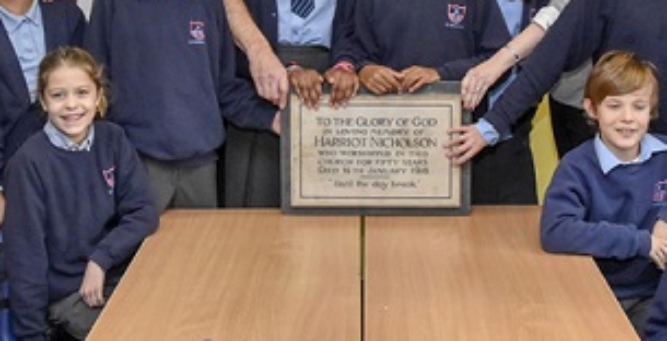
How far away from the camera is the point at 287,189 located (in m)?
3.49

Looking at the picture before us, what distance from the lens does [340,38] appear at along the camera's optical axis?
3.90 metres

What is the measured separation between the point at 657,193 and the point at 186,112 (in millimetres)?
1377

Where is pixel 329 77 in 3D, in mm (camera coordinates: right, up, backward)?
(-13, 269, -3471)

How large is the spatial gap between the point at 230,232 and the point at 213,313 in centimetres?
66

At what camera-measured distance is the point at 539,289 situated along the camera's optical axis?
2.83 meters

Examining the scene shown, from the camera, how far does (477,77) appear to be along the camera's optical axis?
11.5 ft

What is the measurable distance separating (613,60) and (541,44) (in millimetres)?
386

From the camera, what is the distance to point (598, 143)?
3.27 m

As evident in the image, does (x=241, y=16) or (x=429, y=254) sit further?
(x=241, y=16)

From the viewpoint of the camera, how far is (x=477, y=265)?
3.01 m

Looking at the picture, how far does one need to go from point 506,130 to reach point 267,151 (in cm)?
78

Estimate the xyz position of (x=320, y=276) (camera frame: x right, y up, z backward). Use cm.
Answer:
(-3, -26, -292)

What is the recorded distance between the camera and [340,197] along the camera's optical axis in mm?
3489

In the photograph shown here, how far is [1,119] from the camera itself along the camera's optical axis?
11.9ft

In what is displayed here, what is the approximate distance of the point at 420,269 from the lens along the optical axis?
297 centimetres

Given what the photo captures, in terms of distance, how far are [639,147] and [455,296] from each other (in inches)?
31.8

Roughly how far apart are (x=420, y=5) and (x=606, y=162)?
0.83 metres

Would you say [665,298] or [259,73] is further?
[259,73]

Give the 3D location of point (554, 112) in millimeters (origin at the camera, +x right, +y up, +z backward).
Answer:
(748, 197, -4081)

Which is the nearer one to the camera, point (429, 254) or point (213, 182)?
point (429, 254)
